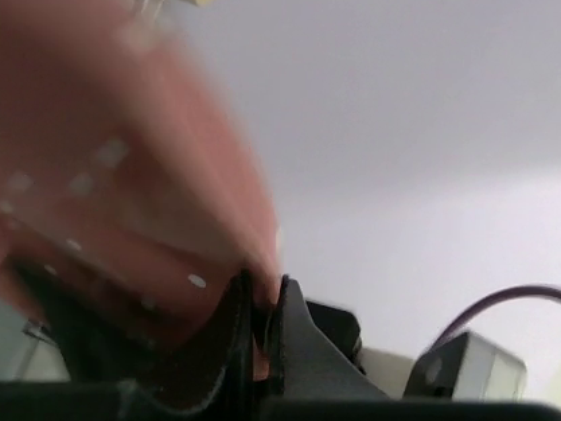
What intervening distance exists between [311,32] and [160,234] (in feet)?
2.517

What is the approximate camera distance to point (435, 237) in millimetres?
877

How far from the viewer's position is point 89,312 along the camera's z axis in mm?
202

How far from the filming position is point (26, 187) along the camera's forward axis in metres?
0.175

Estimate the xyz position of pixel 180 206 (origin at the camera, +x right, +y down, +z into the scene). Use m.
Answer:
(-0.027, -0.001, 0.143)

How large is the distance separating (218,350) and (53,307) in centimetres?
13.7

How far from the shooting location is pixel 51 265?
20.2 centimetres

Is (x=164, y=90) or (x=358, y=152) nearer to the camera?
(x=164, y=90)

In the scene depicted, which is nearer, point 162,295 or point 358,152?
point 162,295

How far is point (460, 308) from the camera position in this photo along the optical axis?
88.7 cm

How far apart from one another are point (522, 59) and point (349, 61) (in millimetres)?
272

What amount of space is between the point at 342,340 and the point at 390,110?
0.712 m

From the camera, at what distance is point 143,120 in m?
0.129

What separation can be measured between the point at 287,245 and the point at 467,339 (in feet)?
2.423

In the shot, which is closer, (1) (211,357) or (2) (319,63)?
(1) (211,357)

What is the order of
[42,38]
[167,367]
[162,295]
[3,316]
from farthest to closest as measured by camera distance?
[3,316] → [162,295] → [42,38] → [167,367]

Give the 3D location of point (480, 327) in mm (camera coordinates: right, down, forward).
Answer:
(355, 207, 919)

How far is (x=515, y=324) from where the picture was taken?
0.912 metres

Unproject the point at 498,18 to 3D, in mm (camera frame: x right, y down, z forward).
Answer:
(342, -301, 821)

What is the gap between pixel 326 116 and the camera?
87.0 cm

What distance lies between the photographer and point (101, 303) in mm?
201

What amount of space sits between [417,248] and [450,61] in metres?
0.308

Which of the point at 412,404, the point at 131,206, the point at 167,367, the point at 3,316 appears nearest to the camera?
the point at 412,404
